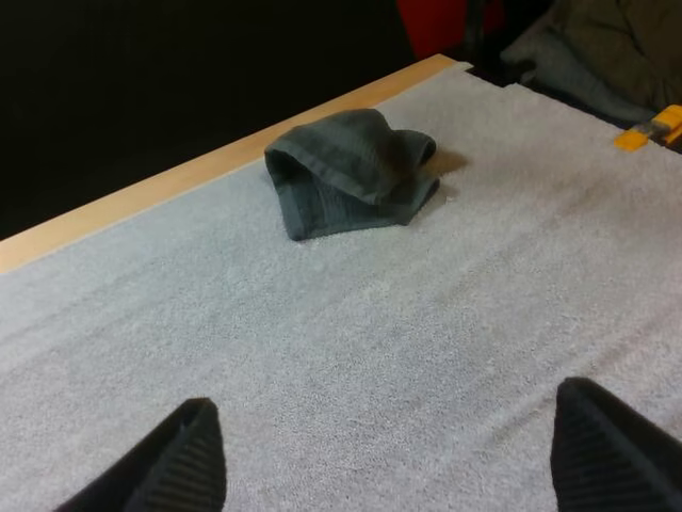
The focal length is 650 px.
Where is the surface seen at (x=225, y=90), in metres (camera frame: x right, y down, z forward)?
(-0.221, -0.301, 1.108)

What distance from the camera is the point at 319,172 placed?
0.626 m

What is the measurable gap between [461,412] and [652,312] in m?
0.185

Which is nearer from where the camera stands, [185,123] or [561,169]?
[561,169]

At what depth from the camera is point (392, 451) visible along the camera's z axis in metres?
0.432

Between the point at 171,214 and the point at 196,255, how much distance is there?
0.072 m

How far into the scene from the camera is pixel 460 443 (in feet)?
1.424

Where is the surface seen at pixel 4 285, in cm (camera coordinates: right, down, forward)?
(-30.5, 1.6, 56.9)

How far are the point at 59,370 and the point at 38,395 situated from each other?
24 millimetres

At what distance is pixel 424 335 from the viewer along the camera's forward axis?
20.02 inches

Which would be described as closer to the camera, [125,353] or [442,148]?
[125,353]

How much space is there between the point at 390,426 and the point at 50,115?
756 mm

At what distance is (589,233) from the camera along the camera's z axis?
59.8 cm

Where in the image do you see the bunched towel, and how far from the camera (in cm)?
(346,176), 62.4 cm

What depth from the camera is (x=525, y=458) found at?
423 mm

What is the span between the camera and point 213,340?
0.513m

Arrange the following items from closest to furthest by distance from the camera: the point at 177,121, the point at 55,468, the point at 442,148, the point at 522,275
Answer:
the point at 55,468, the point at 522,275, the point at 442,148, the point at 177,121

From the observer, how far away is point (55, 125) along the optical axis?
952 millimetres
